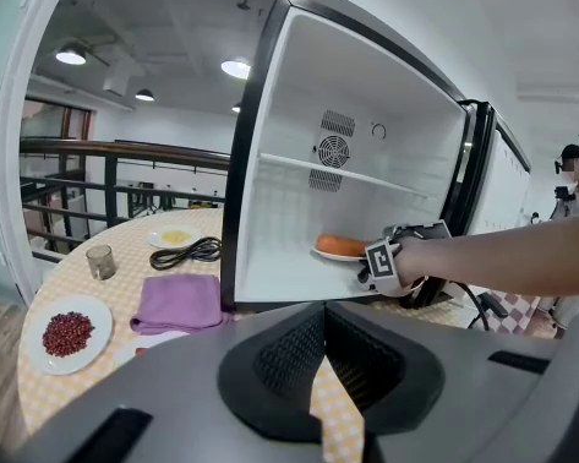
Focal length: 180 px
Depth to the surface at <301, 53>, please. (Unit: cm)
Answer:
19.7 cm
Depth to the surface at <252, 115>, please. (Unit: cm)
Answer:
17.4 cm
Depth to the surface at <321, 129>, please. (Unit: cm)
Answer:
36.7 cm
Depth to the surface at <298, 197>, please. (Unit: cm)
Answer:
42.4 cm
